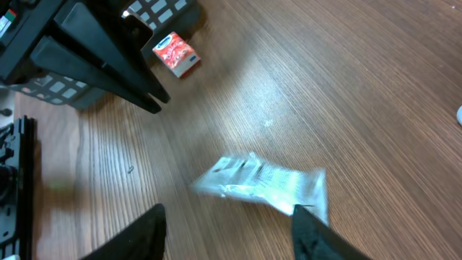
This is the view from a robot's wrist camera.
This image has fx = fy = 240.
Q: Judging by the image, how wide do you think the small red box is? I need it in centimeters. Roughly is fine. Tell me briefly.
A: Around 5cm across.
Q: Which is the far one, the small red box or the printed plastic packet? Tell me briefly.
A: The small red box lies farther out.
